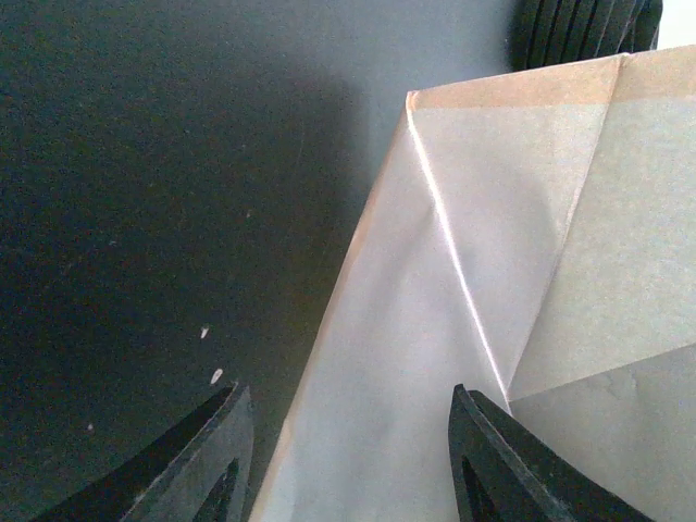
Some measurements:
Prompt: Do you think point column 293, row 49 or point column 170, row 451 is closer to the camera? Tell me briefly.
Response: The closer one is point column 170, row 451.

Prompt: Do you think point column 8, row 449 or point column 97, row 477 is closer to the camera? Tell me briefly.
Response: The closer one is point column 8, row 449.

Prompt: Do you think point column 221, row 259 or point column 67, row 382 is closer to the camera? Tell me briefly.
Response: The closer one is point column 67, row 382.

Prompt: what's the real distance point column 67, row 382 to point column 170, row 451
Use inches. Tell me briefly.
Response: My estimate is 1.3 inches.

